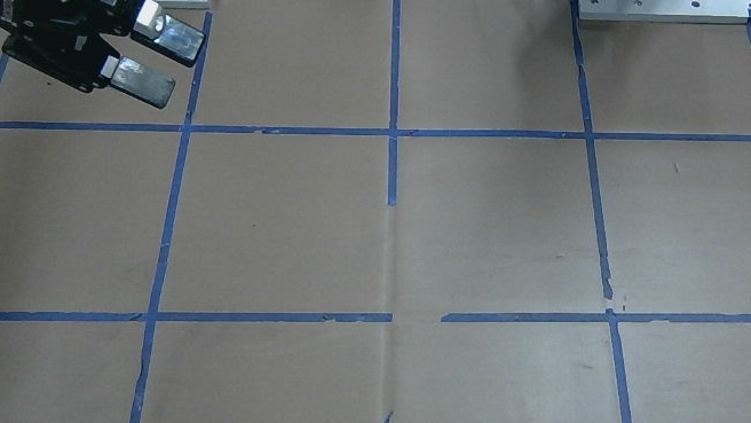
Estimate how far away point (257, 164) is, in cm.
94.0
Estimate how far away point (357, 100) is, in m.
0.991
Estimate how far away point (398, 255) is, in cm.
88.9
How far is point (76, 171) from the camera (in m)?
0.924
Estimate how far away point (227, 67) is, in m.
1.009
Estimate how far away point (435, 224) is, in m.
0.908
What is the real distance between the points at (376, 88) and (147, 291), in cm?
36.1
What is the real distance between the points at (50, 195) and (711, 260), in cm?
75.3
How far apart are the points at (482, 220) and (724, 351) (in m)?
0.297
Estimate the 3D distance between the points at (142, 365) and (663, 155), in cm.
63.4
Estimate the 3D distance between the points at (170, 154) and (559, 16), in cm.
53.2
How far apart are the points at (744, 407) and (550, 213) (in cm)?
29.0
